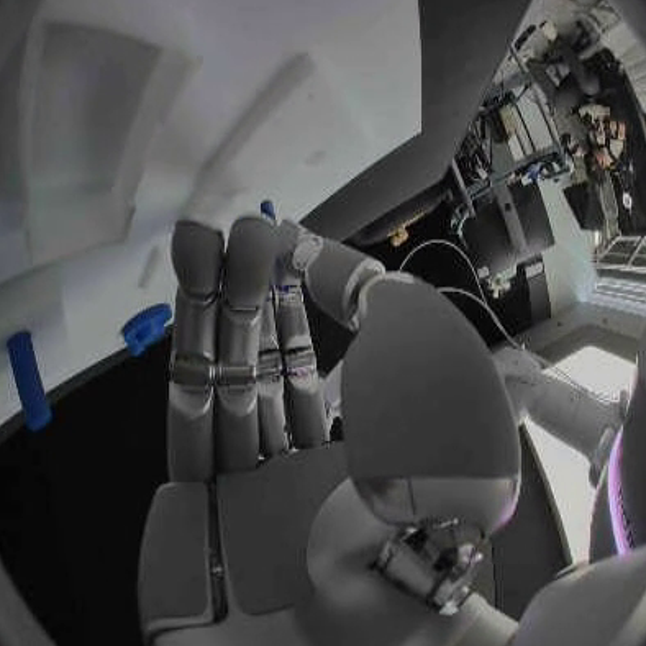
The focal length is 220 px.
Between the surface at (348, 82) and the surface at (228, 90), the distance is 6.0 centimeters.
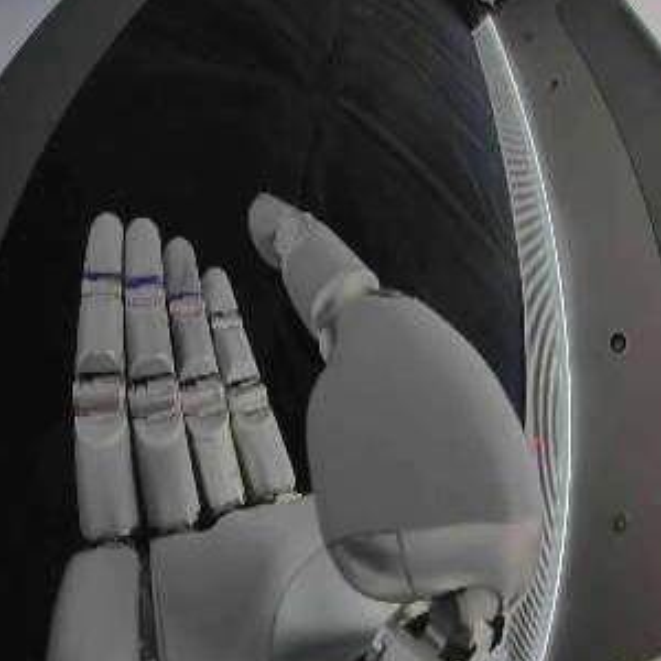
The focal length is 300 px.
Between the surface at (419, 89) and the surface at (402, 232), the distance is 79.3 centimeters.
